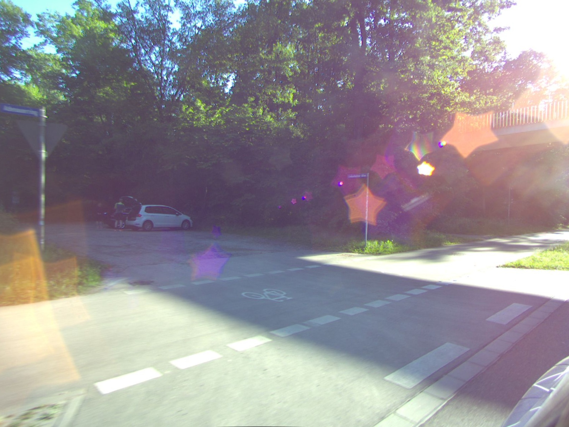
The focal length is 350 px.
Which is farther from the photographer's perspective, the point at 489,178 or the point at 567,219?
the point at 567,219

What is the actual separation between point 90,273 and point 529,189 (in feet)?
123

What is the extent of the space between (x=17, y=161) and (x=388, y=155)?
109 ft

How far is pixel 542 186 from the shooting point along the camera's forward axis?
35.0m

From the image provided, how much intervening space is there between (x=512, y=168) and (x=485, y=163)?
4479 mm

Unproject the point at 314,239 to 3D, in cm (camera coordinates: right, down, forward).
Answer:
(125, 105, 1514)

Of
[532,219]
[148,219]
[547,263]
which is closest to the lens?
[547,263]

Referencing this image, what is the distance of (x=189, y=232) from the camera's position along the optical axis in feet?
63.1

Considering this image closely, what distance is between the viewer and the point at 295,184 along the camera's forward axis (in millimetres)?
20160

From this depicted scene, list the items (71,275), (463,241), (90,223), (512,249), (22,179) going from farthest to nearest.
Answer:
1. (22,179)
2. (90,223)
3. (463,241)
4. (512,249)
5. (71,275)

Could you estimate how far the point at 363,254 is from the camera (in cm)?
1210

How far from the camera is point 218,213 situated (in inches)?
906

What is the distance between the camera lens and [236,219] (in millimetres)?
21907

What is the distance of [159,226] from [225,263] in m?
12.9

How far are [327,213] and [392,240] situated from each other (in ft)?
22.0

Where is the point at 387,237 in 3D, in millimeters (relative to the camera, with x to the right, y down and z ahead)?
(4575, 1042, 16222)

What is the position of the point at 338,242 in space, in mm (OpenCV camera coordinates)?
(2152, 1132, 14409)

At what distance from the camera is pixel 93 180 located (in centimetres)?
3177

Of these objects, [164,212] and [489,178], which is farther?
[489,178]

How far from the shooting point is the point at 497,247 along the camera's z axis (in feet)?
51.5

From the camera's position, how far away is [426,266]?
1006 cm

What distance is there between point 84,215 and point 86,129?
7.90 meters

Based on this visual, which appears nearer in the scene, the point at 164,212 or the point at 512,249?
the point at 512,249
